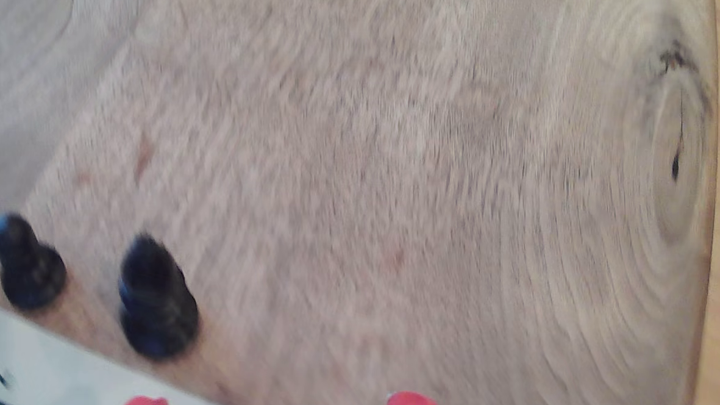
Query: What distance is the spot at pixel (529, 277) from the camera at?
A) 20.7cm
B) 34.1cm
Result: A
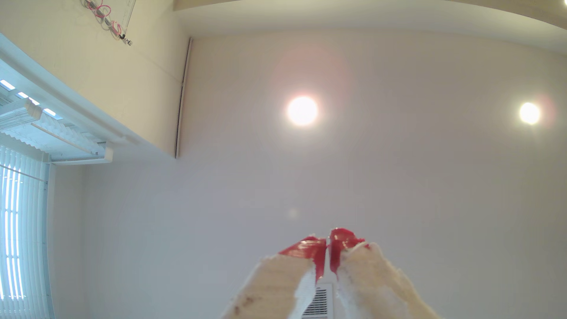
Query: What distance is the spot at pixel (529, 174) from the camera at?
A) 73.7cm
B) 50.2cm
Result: A
